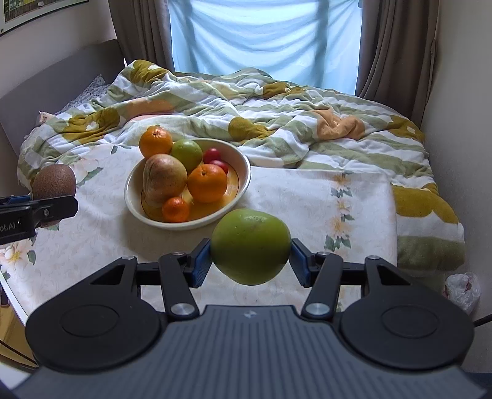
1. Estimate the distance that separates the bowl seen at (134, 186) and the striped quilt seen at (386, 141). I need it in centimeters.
83.8cm.
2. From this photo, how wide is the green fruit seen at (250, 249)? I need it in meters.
0.043m.
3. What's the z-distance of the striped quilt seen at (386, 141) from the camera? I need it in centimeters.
74.8cm.
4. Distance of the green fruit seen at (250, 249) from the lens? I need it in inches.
4.5in.
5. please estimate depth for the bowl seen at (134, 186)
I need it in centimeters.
33.5cm.
